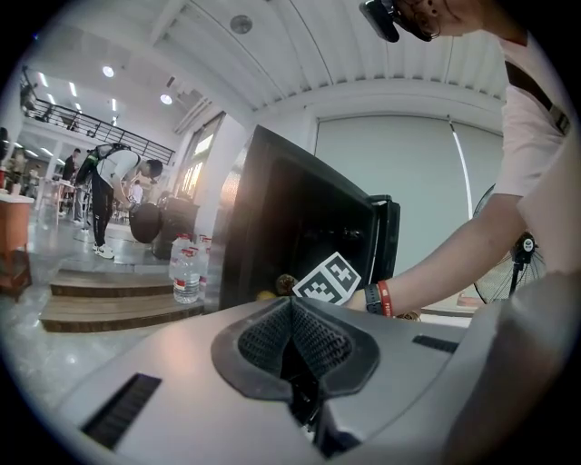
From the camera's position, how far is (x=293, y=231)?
1.900ft

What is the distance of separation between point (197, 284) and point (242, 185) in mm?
1583

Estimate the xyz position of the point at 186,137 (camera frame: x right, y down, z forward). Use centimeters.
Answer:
(-539.5, -487.0, 533.7)

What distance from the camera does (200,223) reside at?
8.307ft

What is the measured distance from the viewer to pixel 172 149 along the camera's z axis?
5307 millimetres

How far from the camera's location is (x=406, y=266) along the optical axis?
3.679 ft

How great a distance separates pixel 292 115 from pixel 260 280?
231.9cm

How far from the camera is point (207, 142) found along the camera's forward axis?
417.0 cm

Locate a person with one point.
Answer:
(107, 196)

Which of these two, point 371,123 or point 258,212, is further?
point 371,123

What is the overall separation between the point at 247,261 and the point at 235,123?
3.59 meters

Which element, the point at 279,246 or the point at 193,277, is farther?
the point at 193,277

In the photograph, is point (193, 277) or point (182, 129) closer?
point (193, 277)

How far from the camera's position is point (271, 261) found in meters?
0.55

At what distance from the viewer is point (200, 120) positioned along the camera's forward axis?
4734mm

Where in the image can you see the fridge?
(281, 213)

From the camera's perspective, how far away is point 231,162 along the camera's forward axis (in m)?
2.27

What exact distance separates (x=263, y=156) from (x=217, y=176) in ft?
9.36

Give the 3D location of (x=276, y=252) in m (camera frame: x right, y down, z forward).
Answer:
(-0.056, 0.087, 0.558)
